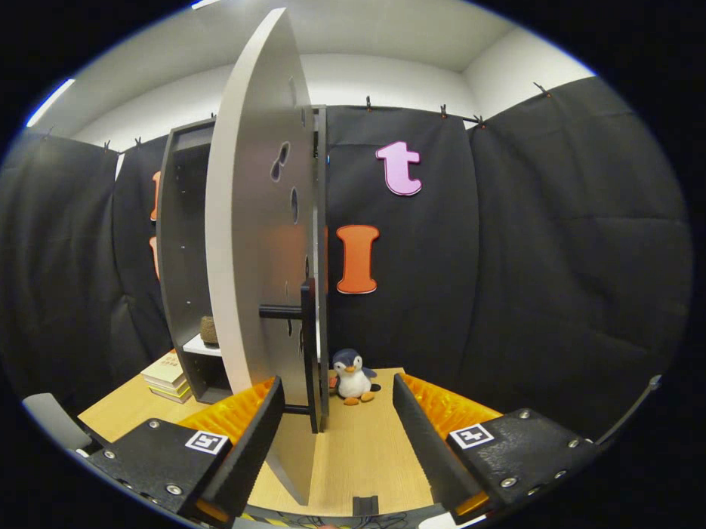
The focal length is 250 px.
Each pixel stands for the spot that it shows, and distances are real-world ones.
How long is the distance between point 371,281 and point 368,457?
0.674 meters

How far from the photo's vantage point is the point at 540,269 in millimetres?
669

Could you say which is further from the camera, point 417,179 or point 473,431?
point 417,179

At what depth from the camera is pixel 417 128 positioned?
848 millimetres

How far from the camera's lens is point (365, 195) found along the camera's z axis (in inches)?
34.43

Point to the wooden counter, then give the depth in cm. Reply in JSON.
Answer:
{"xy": [368, 455], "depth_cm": 43.8}

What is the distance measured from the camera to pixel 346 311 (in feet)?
3.008

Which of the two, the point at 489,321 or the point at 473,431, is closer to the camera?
the point at 473,431

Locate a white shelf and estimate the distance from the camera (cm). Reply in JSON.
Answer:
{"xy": [200, 347], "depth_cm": 47.2}

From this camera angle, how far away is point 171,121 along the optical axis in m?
0.825

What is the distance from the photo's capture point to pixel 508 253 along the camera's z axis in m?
0.809

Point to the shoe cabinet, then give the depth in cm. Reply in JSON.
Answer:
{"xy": [183, 260], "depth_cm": 50.7}

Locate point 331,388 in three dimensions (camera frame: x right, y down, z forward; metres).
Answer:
(-0.064, 0.465, 0.715)

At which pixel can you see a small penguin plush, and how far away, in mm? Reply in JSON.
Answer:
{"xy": [352, 377], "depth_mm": 686}

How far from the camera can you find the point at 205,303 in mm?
613

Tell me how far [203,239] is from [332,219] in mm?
453

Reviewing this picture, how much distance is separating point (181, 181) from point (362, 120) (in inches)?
29.07

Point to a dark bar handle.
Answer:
[307,350]

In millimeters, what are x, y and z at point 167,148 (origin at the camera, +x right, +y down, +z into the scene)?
(-413, -316, 381)

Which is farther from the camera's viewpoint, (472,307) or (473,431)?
(472,307)

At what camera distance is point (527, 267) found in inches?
28.56

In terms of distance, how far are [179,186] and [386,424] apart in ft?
3.021
